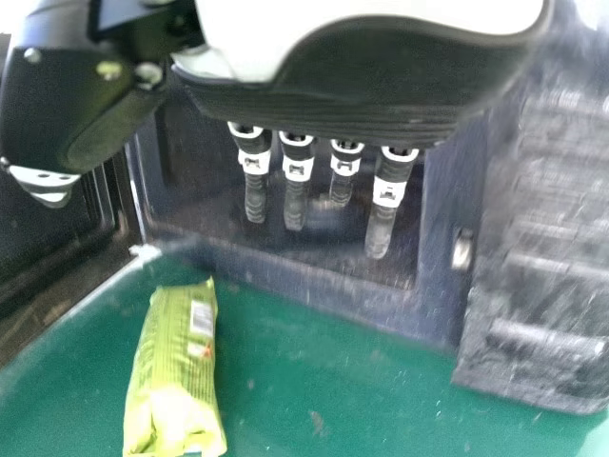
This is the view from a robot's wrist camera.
### Depth to point (x=97, y=271), please.
314 millimeters from the camera.

### Point to the packet, then give the depth in millimetres.
(x=176, y=372), 166 millimeters

